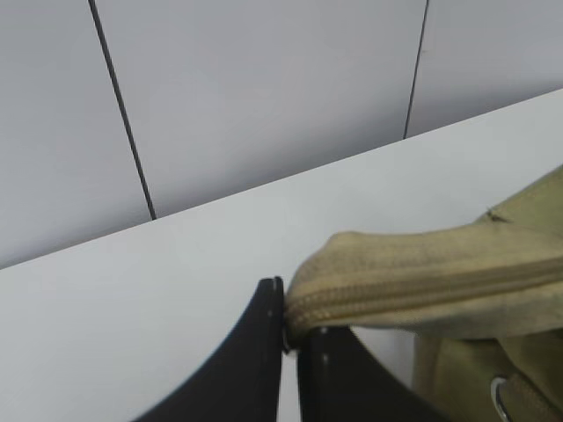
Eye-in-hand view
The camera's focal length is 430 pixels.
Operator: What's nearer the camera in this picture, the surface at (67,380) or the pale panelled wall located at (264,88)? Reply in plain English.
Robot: Depth-wise, of the surface at (67,380) and the pale panelled wall located at (264,88), the nearer is the surface at (67,380).
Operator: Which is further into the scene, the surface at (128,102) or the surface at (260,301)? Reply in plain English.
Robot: As for the surface at (128,102) and the surface at (260,301), the farther away is the surface at (128,102).
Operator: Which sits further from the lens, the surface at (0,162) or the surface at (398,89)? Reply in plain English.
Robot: Comparing the surface at (398,89) with the surface at (0,162), the object at greater depth is the surface at (398,89).
